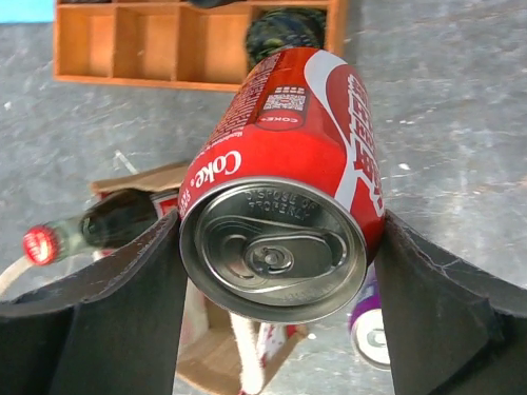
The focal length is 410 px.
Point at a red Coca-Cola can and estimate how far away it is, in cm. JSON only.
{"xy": [282, 209], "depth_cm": 10.6}
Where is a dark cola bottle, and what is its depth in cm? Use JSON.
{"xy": [110, 224], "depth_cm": 32.3}
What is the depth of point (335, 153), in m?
0.113
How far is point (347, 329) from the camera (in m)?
0.468
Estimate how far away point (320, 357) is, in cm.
48.2
